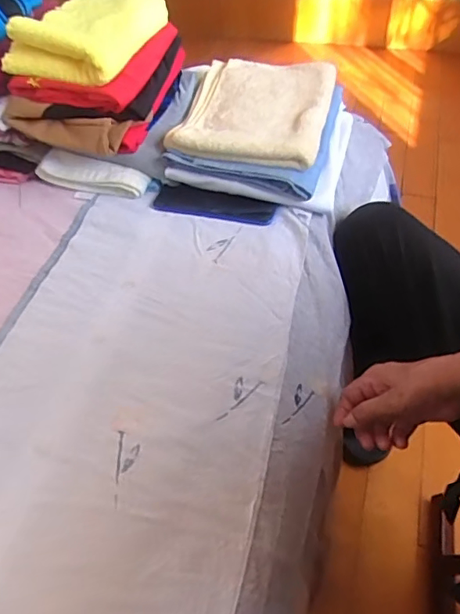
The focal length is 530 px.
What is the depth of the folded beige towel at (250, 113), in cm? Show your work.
Edge pixels: (165, 135), (318, 152)
Real span ≈ 22.1 cm
Span in the image = √((318 − 165)² + (152 − 135)²) = 154 px
Depth = focal length × real span / span in the image = 530 × 22.1 / 154 = 76.1 cm
